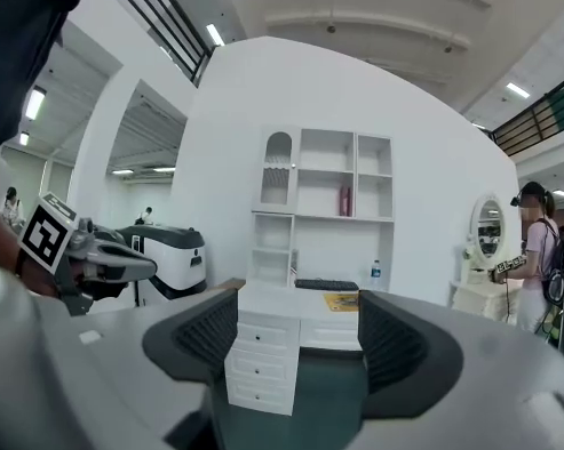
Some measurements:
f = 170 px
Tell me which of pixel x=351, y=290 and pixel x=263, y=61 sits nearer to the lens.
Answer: Pixel x=351, y=290
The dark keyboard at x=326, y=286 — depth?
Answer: 46.3 inches
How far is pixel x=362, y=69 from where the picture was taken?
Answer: 50.8 inches
